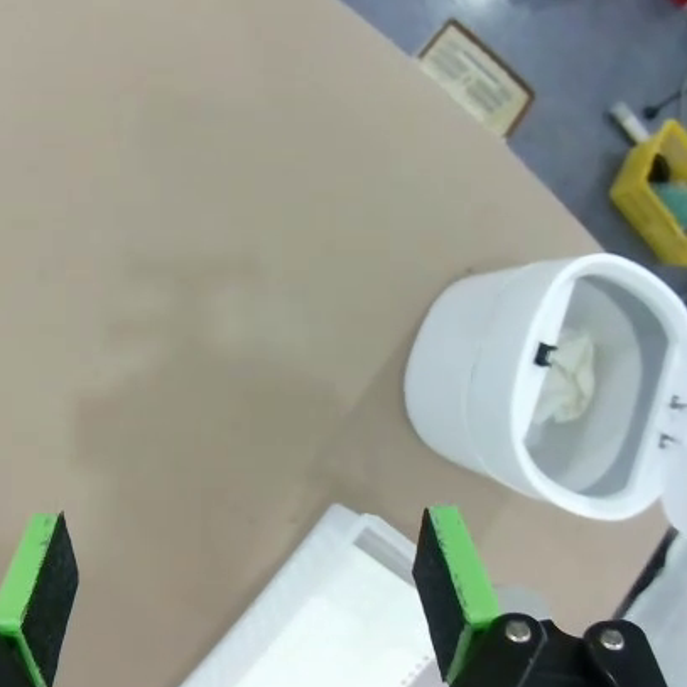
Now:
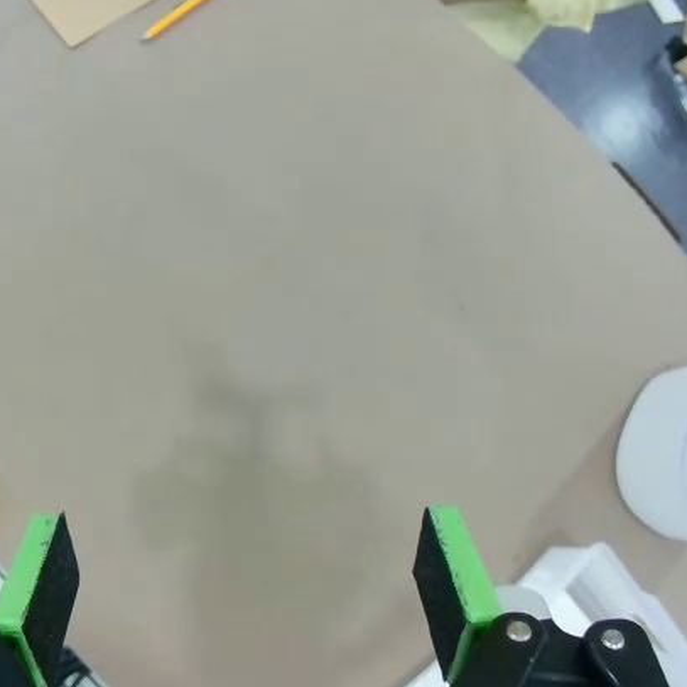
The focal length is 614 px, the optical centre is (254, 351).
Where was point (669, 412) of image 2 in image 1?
[456, 339]
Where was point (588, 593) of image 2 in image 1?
[385, 553]
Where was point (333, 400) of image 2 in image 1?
[43, 374]
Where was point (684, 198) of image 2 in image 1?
[540, 50]
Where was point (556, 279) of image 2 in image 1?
[305, 183]
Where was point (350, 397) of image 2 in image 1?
[61, 367]
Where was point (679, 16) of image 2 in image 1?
out of view
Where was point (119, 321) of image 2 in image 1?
out of view
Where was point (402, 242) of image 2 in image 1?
[102, 173]
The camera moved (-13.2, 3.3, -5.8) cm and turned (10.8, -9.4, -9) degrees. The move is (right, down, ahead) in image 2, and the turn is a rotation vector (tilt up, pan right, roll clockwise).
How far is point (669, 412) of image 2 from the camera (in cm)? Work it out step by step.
Match in image 1: (456, 339)
Lens distortion: too large to triangulate
Depth by eye ≈ 36.8 cm
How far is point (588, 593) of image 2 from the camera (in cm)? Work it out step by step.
Match in image 1: (385, 553)
Lens distortion: too large to triangulate
Depth by eye ≈ 38.5 cm
